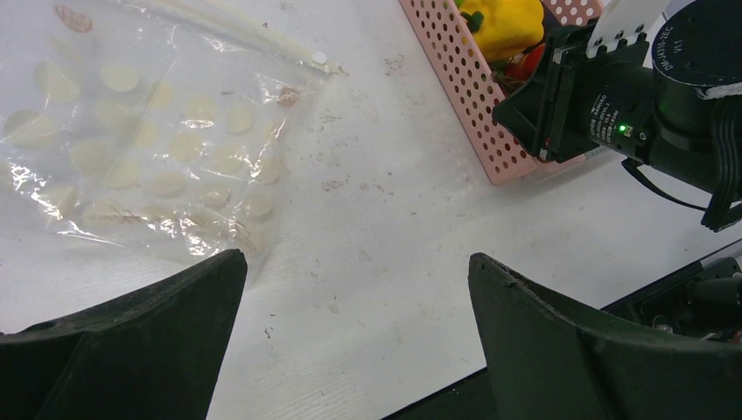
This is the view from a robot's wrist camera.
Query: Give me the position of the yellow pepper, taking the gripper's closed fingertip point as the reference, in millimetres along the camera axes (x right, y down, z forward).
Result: (137, -206, 218)
